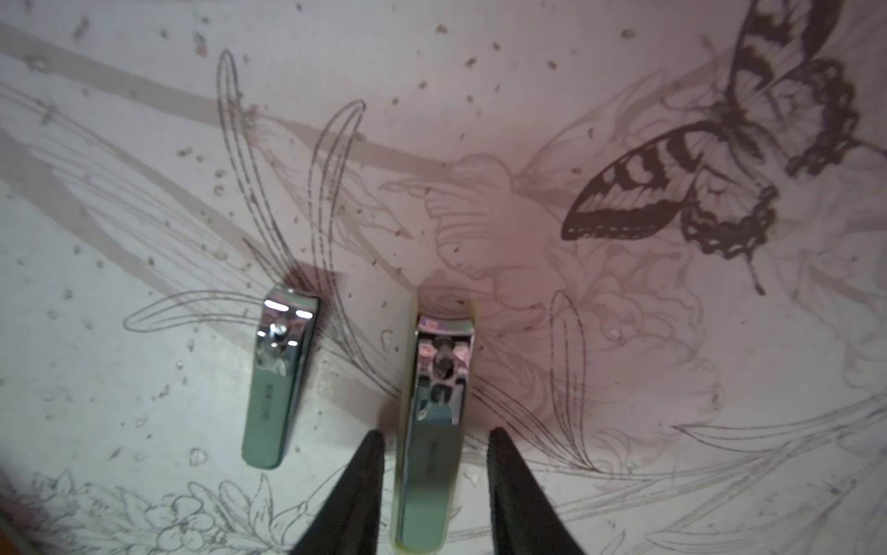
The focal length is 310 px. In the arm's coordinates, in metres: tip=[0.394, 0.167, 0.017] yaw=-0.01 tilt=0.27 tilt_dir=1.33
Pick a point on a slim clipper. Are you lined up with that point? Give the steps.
Slim clipper: pixel (288, 318)
Where the gripper would land: (439, 447)
Offset right in the picture ≈ -0.038 m
Offset up in the picture ≈ 0.042 m
Picture right, in the arm's axes = (cos(yaw), sin(yaw)) = (cos(-0.01), sin(-0.01)) = (1.000, -0.010)
Picture up, in the arm's axes = (-sin(yaw), cos(yaw)) = (0.010, 1.000)
Move = offset right × picture right + offset up × picture up = -0.038 × (1.000, -0.010) + 0.042 × (0.010, 1.000) = (-0.038, 0.042) m
Target = tip + move = (0.394, 0.167) + (-0.038, 0.042) = (0.356, 0.209) m
Length of the move = √((-0.038)² + 0.042²) = 0.057 m
Lined up (within 0.02 m)? 0.057 ≥ 0.02, so no
